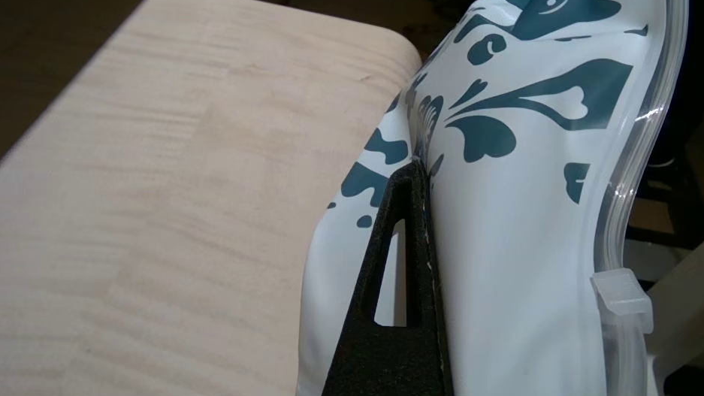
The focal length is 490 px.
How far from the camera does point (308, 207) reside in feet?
0.86

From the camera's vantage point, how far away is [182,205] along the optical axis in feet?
0.83

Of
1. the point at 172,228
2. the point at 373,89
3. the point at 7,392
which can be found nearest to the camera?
the point at 7,392

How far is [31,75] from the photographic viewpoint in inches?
11.84

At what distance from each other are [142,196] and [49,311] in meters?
0.07

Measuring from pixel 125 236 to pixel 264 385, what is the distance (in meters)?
0.10

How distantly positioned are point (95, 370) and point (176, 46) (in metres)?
0.22

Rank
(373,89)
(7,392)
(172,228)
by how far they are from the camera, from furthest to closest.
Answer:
(373,89) > (172,228) > (7,392)

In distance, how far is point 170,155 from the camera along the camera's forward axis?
27.4 cm

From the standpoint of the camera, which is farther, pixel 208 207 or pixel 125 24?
pixel 125 24

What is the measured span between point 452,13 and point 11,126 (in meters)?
1.82

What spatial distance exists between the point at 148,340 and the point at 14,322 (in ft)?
0.17

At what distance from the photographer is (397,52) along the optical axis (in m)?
0.37

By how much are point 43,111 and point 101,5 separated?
0.369 feet

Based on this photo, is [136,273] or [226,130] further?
[226,130]

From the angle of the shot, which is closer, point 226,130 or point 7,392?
point 7,392

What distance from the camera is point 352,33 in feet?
1.22

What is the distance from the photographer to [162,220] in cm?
24.7

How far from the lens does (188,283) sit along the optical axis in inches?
8.95

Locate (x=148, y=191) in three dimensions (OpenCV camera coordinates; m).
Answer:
(-0.103, -0.004, 0.257)

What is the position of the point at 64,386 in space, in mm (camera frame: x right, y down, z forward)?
(-109, 72, 194)

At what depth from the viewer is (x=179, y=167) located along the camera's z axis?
269 millimetres

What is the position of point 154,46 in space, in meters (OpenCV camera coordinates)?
(-0.130, -0.101, 0.333)
